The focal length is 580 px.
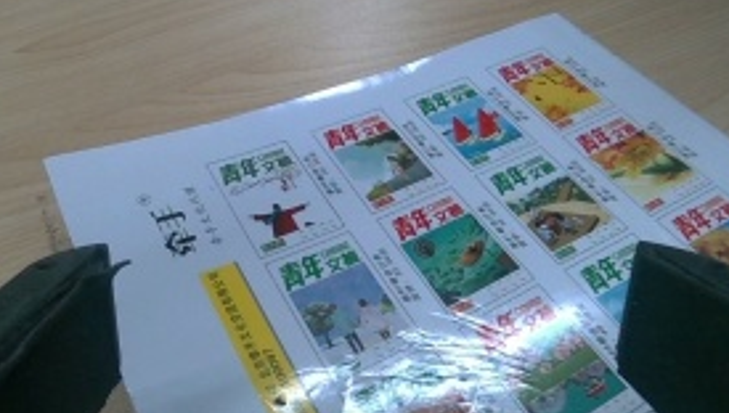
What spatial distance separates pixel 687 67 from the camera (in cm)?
23.7

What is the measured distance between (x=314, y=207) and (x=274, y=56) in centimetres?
9.3

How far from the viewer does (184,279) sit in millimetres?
135

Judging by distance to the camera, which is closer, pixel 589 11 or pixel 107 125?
pixel 107 125

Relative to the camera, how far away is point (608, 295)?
0.149 m

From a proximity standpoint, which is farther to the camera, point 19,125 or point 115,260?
point 19,125

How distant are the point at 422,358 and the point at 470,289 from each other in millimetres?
23

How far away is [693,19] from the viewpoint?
257 millimetres

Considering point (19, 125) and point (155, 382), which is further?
point (19, 125)

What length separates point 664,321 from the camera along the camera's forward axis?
7.6 centimetres

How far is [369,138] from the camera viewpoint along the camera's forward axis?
6.90 inches

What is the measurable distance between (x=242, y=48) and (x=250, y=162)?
8.2 centimetres

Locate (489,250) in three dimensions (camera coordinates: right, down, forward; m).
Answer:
(0.032, 0.012, 0.154)

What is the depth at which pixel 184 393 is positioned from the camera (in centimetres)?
11.9

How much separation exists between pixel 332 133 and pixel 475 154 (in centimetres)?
4.3

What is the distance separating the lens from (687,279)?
7.2 centimetres

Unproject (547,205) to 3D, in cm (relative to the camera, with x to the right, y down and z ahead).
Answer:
(5.0, 0.0, 16.5)

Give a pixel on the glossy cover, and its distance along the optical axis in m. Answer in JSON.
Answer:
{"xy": [459, 274], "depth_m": 0.149}
